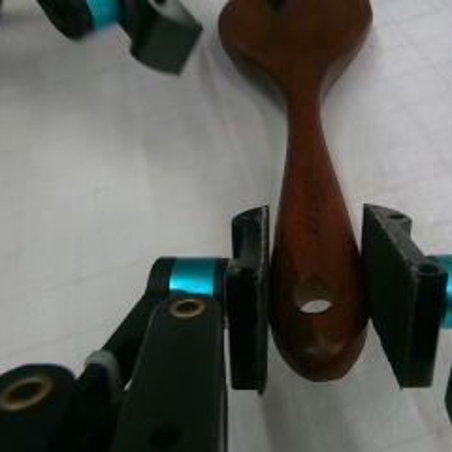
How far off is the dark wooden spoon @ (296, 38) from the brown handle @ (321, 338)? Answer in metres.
0.136 m

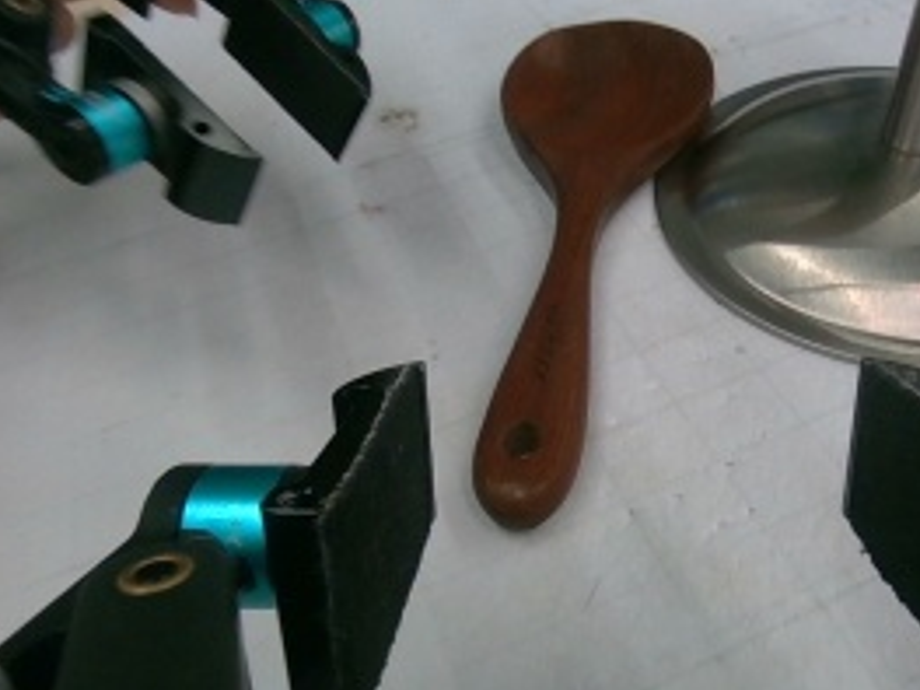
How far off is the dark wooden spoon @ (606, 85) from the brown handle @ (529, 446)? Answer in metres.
0.155 m

